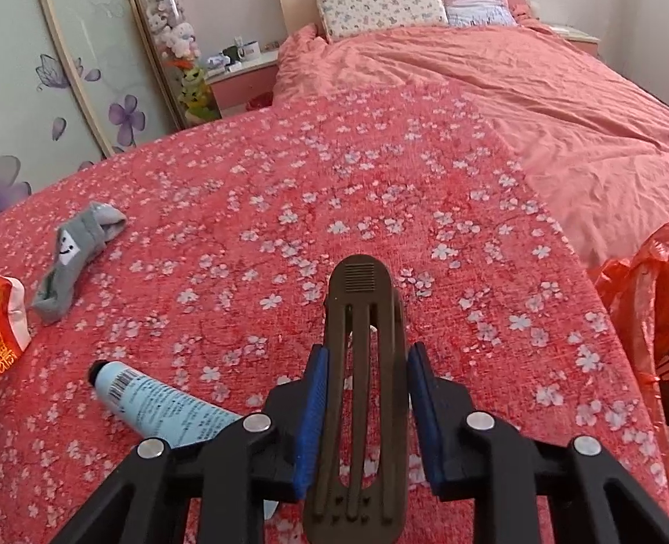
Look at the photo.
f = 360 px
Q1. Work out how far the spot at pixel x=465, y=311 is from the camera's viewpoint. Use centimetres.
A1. About 15.0 centimetres.

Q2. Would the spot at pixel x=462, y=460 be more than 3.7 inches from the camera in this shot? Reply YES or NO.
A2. NO.

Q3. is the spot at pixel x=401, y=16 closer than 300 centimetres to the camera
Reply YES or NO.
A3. YES.

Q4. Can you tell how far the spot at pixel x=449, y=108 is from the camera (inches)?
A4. About 11.3 inches.

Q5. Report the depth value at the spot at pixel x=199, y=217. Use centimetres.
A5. About 24.0 centimetres.

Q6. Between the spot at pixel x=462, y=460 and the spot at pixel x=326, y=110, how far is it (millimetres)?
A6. About 328 millimetres.

